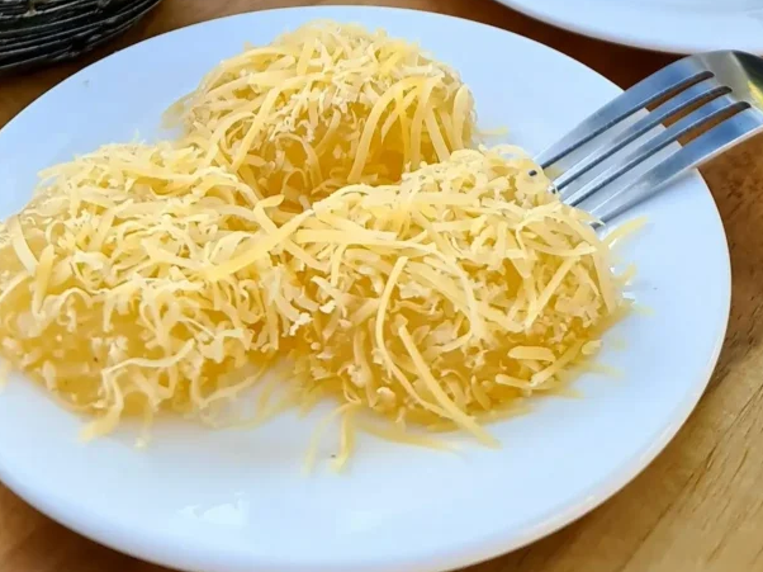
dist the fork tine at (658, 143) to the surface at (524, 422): 7.9 centimeters
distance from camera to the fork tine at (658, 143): 40.4 centimeters
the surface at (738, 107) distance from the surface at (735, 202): 2.4 centimeters
